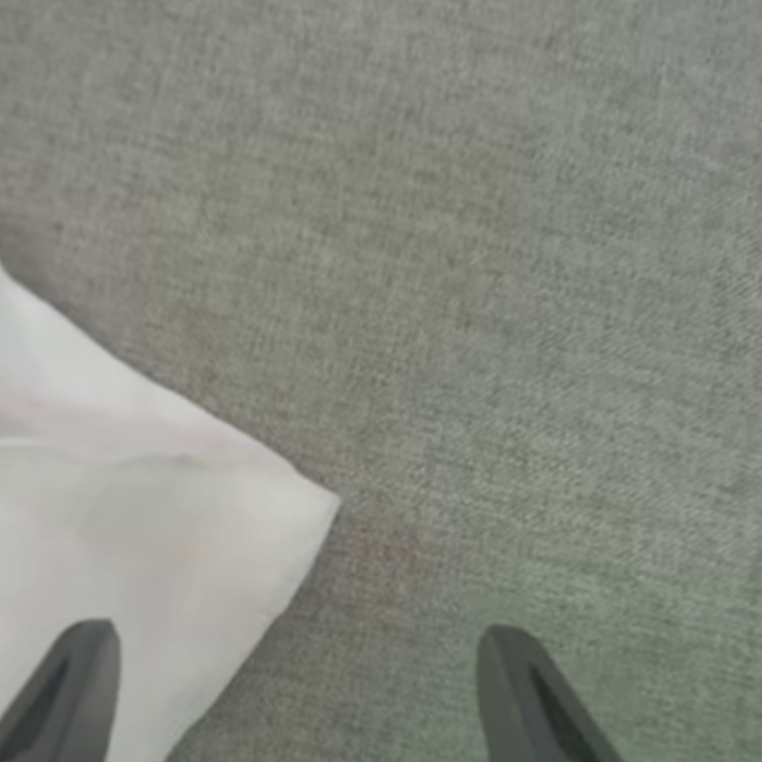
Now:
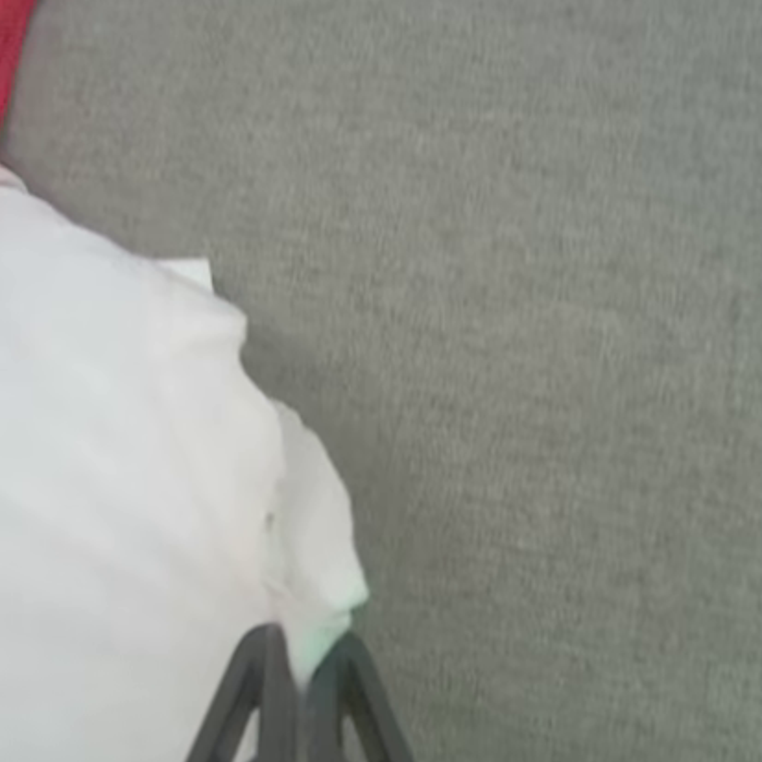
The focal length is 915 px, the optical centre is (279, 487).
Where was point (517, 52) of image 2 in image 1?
[474, 106]
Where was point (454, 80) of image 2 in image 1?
[379, 148]
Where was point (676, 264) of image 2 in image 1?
[680, 494]
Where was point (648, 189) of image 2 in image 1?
[649, 363]
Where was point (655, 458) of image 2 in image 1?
out of view
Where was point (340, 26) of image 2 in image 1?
[205, 29]
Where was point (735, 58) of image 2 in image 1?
out of view
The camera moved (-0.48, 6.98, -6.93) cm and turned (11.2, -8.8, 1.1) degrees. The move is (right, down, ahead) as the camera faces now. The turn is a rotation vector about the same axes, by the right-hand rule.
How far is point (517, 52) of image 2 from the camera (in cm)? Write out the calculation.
Match in image 1: (474, 106)
Lens distortion: small
Without the rotation = (474, 106) rotated by (-11.2, 8.8, -1.1) degrees = (605, 286)
Shift in y = 286 - 52 = 234 px
Pixels from centre = 286 - 487 = -201 px
Depth = (focal length × move down - pixels from centre × move ahead) / shift = (915 × 6.98 - (-201) × (-6.93)) / 234 = (6386.7 - 1392.93) / 234 = 4993.77 / 234 = 21.3 cm
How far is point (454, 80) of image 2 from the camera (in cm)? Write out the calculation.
Match in image 1: (379, 148)
Lens distortion: small
Without the rotation = (379, 148) rotated by (-11.2, 8.8, -1.1) degrees = (511, 331)
Shift in y = 331 - 80 = 251 px
Pixels from centre = 331 - 487 = -156 px
Depth = (focal length × move down - pixels from centre × move ahead) / shift = (915 × 6.98 - (-156) × (-6.93)) / 251 = (6386.7 - 1081.08) / 251 = 5305.62 / 251 = 21.1 cm
